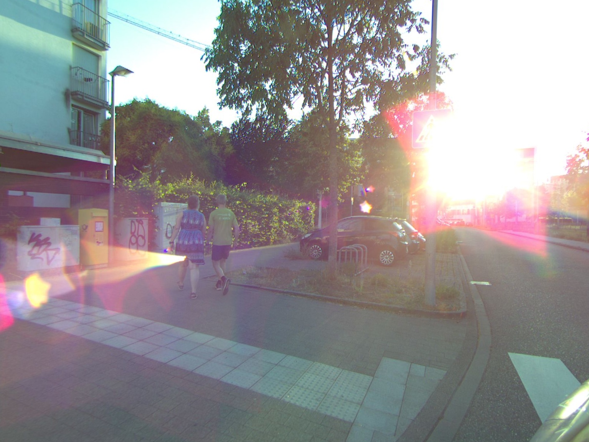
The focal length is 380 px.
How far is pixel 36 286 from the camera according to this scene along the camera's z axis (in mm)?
6155

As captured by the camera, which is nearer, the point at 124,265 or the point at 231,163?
the point at 124,265

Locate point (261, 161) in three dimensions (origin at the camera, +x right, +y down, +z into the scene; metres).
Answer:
(-1.87, -3.18, 20.98)

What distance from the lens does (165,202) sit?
10.2 meters

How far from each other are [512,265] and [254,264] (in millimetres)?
8533

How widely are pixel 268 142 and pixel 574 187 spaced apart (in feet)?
70.1

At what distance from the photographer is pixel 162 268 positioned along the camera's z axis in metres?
8.62

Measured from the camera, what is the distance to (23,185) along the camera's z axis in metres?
7.10

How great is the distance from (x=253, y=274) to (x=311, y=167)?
2356 centimetres

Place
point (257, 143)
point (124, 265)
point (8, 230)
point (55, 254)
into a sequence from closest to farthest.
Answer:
1. point (8, 230)
2. point (55, 254)
3. point (124, 265)
4. point (257, 143)

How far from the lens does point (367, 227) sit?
1216cm

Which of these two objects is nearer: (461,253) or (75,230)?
(75,230)

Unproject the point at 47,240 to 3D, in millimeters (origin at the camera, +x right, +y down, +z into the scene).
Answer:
(-4864, 376, 7157)

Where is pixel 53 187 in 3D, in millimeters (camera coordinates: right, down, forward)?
(-5085, -685, 7666)

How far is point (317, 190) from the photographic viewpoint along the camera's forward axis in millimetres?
34345

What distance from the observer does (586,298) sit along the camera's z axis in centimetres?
778

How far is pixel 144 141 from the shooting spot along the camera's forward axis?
1495 centimetres

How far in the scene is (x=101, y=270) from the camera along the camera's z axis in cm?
786

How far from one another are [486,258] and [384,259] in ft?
18.2

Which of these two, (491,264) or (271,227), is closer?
(491,264)

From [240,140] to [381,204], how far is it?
47.9 meters

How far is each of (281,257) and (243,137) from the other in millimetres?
10981

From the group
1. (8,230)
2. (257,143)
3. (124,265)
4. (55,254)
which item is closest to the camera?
(8,230)
